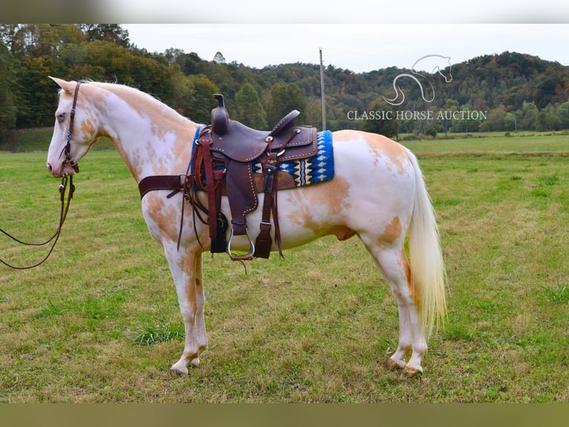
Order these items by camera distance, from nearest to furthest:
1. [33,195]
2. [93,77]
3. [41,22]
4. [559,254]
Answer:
1. [41,22]
2. [559,254]
3. [33,195]
4. [93,77]

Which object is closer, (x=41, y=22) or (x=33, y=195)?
(x=41, y=22)

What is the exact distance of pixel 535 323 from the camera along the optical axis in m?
3.88

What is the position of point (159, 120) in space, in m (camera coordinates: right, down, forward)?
(-0.97, -0.72, 3.36)

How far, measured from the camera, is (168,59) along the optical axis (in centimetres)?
1800

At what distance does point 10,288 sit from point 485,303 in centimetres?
541

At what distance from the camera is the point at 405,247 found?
5.03 m

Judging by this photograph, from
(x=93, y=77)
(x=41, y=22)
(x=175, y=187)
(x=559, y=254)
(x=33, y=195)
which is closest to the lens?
(x=41, y=22)

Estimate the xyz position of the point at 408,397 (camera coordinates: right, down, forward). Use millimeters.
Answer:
(852, 1259, 2984)

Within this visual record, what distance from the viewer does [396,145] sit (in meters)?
3.24

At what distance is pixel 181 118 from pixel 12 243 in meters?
5.67

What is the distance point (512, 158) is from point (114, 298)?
1643 cm

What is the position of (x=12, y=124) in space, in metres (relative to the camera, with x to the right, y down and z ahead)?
(-12.47, -4.06, 19.95)

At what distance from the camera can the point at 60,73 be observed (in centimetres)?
1919

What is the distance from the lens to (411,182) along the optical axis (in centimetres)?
316

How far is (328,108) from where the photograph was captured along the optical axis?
52.7 feet

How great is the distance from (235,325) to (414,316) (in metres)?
1.76

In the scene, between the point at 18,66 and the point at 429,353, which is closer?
the point at 429,353

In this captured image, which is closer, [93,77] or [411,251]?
[411,251]

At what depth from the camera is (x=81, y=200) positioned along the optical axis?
1103 cm

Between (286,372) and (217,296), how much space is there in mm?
1845

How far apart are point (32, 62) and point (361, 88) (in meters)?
14.6

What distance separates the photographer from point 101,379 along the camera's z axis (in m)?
3.31
